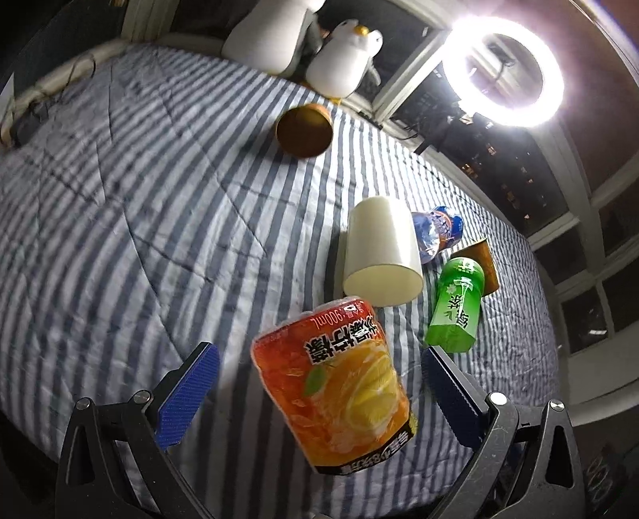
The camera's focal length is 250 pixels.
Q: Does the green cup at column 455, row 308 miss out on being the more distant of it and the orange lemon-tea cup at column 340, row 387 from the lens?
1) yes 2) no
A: 2)
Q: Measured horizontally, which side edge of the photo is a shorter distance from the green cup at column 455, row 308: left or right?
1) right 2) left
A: 1)
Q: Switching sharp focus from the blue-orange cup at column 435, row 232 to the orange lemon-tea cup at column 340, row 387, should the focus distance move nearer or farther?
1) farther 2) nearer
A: 2)
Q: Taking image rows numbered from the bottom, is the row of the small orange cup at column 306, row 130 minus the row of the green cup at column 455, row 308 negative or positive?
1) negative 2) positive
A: 2)
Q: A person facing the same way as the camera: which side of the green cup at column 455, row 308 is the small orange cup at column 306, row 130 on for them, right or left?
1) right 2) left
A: 2)
